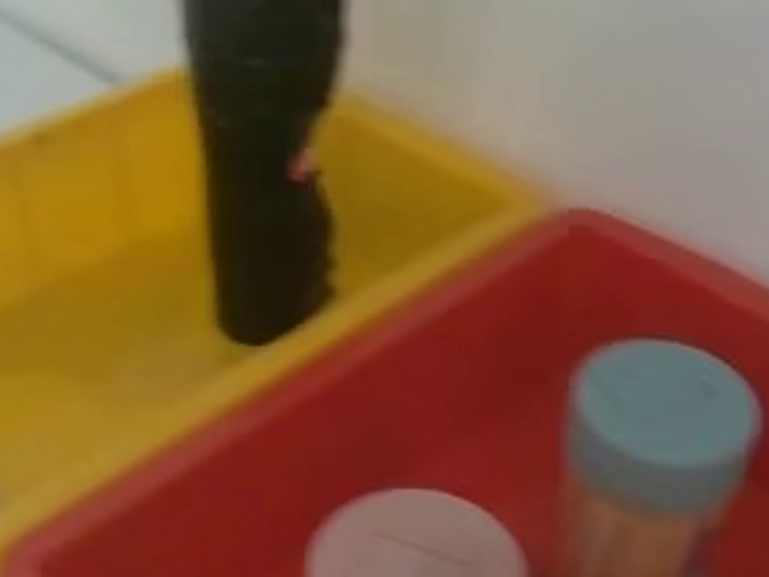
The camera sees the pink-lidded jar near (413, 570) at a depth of 245 mm.
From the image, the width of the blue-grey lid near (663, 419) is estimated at 47 mm.
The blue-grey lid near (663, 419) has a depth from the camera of 286 mm.
